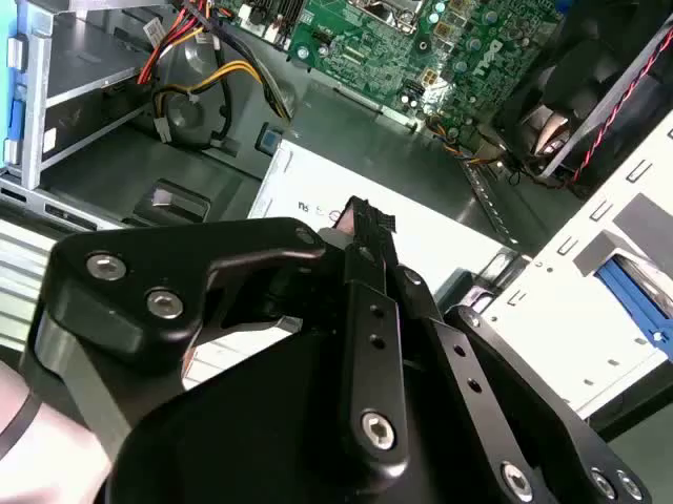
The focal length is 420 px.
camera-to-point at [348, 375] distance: 2.8 inches.
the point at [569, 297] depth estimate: 17.0 inches.
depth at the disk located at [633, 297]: 12.6 inches.
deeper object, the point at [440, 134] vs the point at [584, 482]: The point at [440, 134].
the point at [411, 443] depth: 2.9 inches.
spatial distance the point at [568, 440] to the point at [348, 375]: 2.0 inches.
